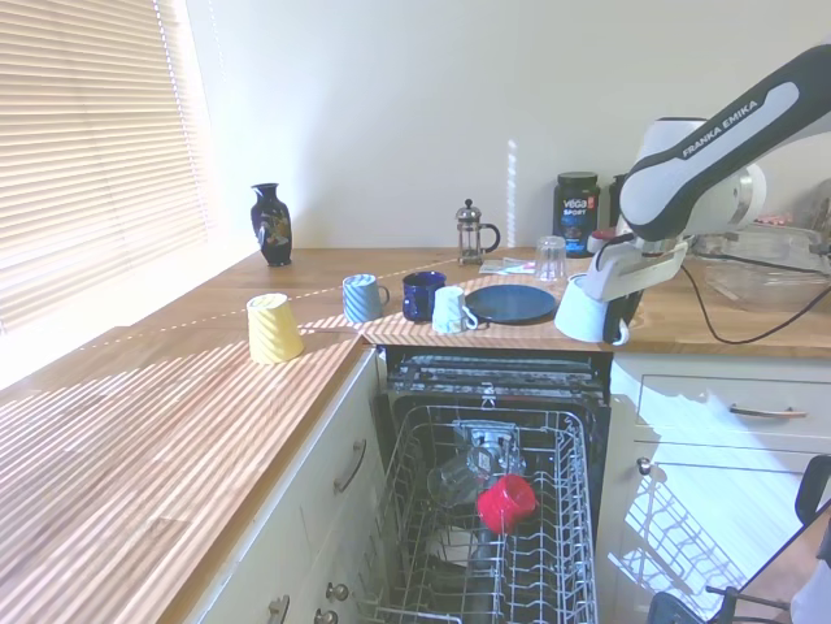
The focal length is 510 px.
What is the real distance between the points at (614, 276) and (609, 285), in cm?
1.5
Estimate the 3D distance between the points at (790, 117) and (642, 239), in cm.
27.1
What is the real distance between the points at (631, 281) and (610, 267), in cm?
6.9
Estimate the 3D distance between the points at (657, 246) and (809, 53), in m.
0.303
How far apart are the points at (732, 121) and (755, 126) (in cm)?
2.3
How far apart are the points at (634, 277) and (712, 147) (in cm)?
26.3
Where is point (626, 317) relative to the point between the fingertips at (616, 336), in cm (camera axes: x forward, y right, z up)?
-3.1, 0.5, 3.1
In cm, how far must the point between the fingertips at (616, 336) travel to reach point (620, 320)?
4.4
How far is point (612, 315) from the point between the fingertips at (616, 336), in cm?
4.5
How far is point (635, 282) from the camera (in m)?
0.776
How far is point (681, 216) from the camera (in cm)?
58.1
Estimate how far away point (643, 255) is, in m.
0.751
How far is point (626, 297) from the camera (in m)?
0.795
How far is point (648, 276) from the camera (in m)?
0.789
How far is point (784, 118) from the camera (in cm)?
47.6
